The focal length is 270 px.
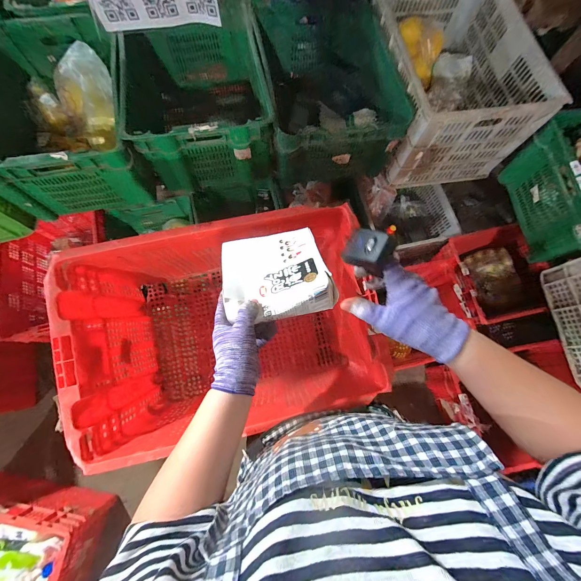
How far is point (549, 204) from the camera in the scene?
83.1 centimetres

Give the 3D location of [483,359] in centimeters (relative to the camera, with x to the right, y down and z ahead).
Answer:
(20.8, 7.4, 29.2)

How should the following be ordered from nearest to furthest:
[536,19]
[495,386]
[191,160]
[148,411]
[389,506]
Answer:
[389,506] → [495,386] → [148,411] → [191,160] → [536,19]

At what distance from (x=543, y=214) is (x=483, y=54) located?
0.580 m

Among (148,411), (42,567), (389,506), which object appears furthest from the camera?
(42,567)

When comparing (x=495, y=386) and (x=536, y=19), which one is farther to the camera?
(x=536, y=19)

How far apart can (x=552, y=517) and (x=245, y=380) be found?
0.927ft

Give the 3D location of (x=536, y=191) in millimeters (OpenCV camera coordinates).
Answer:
(778, -314, 859)

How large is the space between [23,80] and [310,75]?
39.32 inches

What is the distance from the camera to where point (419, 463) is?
0.727 feet

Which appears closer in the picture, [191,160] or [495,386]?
[495,386]

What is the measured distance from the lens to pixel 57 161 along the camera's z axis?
0.684 metres

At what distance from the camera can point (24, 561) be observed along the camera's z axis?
0.897m

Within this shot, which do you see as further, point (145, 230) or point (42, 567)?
point (145, 230)

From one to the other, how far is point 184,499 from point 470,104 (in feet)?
4.558

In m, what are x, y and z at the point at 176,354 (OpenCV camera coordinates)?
(-0.334, 0.186, 0.794)

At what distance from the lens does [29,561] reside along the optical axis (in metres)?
0.897

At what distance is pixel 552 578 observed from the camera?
0.519ft

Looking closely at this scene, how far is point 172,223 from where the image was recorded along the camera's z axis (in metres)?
1.385

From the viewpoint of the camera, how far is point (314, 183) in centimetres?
128.8

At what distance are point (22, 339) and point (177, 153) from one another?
3.429ft

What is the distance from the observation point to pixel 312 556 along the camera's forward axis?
0.177 meters

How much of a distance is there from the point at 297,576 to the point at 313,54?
134.2cm
